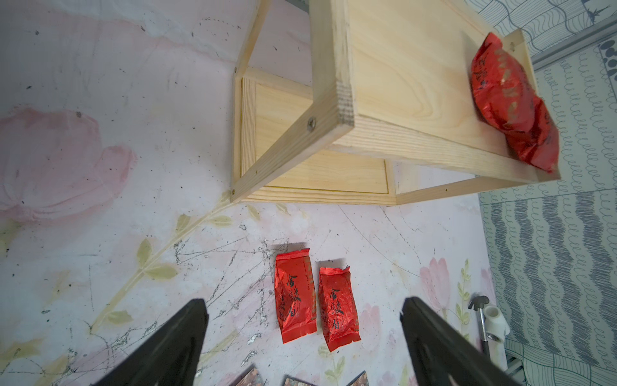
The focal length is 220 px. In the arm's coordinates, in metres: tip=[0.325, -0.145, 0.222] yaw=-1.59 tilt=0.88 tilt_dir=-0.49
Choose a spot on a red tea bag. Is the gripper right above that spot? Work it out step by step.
Red tea bag: at (511, 106)
Going straight down, the gripper lands at: (225, 275)
Error right in the picture ≈ 0.181 m
Error up in the picture ≈ 0.136 m
Picture right, in the arm's axes = (cos(yaw), sin(yaw)) = (cos(-1.59), sin(-1.59)) = (-0.019, -1.000)
Picture up, in the arm's axes = (-sin(yaw), cos(yaw)) = (1.000, -0.019)
Move = error right * picture right + error up * picture up = 0.181 * (-0.019, -1.000) + 0.136 * (1.000, -0.019) = (0.133, -0.184) m
Goal = tip + move = (0.325, -0.145) + (0.133, -0.184) = (0.458, -0.329) m
Length of the move = sqrt(0.133^2 + (-0.184)^2) = 0.227 m
Lined up (within 0.02 m)? 0.227 >= 0.02, so no
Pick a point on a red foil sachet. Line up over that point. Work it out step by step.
Red foil sachet: at (339, 314)
Going straight down, the gripper lands at: (225, 275)
Error right in the picture ≈ 0.152 m
Error up in the picture ≈ -0.051 m
Picture right, in the arm's axes = (cos(yaw), sin(yaw)) = (cos(-1.59), sin(-1.59)) = (-0.019, -1.000)
Picture up, in the arm's axes = (-sin(yaw), cos(yaw)) = (1.000, -0.019)
Move = error right * picture right + error up * picture up = 0.152 * (-0.019, -1.000) + (-0.051) * (1.000, -0.019) = (-0.054, -0.151) m
Goal = tip + move = (0.325, -0.145) + (-0.054, -0.151) = (0.271, -0.296) m
Length of the move = sqrt((-0.054)^2 + (-0.151)^2) = 0.160 m
Lined up before the move (within 0.02 m)? 0.160 >= 0.02, so no
